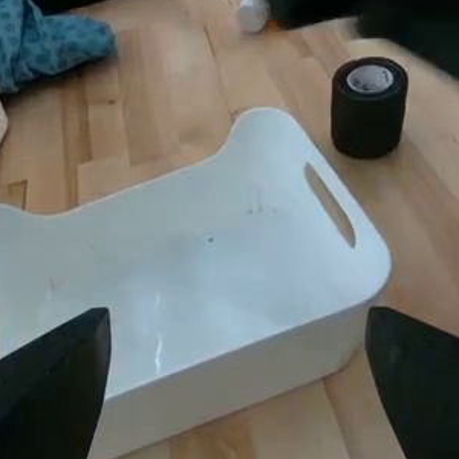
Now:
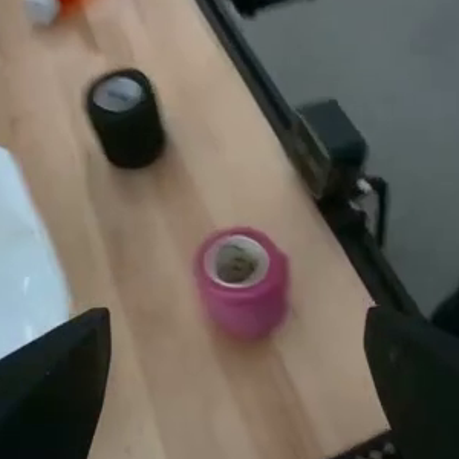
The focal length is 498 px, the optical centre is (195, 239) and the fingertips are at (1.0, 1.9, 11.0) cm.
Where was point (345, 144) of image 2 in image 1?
out of view
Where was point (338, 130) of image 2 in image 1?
out of view
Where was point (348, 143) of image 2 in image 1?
out of view
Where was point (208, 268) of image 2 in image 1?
out of view
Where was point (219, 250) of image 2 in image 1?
out of view
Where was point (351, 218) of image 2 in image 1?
out of view
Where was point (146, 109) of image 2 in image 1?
[398, 95]
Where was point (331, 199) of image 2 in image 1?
out of view
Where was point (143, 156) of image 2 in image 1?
[379, 148]
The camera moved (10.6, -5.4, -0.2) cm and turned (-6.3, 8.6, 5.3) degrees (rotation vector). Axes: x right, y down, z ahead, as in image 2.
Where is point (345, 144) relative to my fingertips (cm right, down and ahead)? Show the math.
In image 1: out of view, so can't triangulate
Depth by eye ≈ 27.6 cm
Right of the camera = (x - centre x) * depth / focal length = (345 - 195) * 27.6 / 498 = 8.3 cm
Down from the camera = (y - centre y) * depth / focal length = (144 - 239) * 27.6 / 498 = -5.3 cm
Offset = (right, down, depth) - fingertips = (8.3, -5.3, 27.6) - (1.0, 1.9, 11.0) = (7.3, -7.2, 16.6) cm
If I closed now, would that point be between the fingertips? no
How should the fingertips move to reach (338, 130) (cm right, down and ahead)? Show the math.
In image 1: out of view, so can't triangulate
Depth by eye ≈ 28.1 cm
Right of the camera = (x - centre x) * depth / focal length = (338 - 195) * 28.1 / 498 = 8.1 cm
Down from the camera = (y - centre y) * depth / focal length = (130 - 239) * 28.1 / 498 = -6.2 cm
Offset = (right, down, depth) - fingertips = (8.1, -6.2, 28.1) - (1.0, 1.9, 11.0) = (7.1, -8.1, 17.1) cm
If I closed now, would that point be between the fingertips? no
